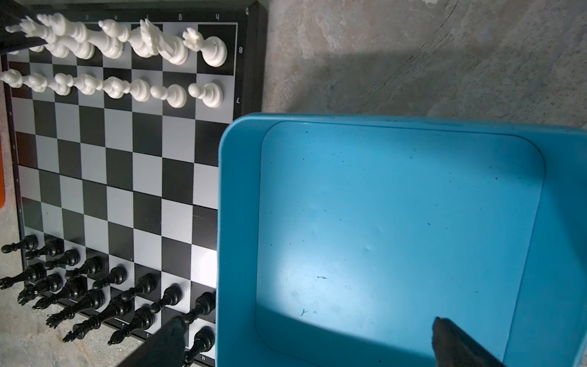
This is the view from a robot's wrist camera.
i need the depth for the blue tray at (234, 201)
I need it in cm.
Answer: 16.6 cm
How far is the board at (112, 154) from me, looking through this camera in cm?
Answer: 23.3 cm
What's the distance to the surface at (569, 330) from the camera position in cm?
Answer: 10.4 cm
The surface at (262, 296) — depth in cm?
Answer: 21.5 cm
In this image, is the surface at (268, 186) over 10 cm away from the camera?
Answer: Yes
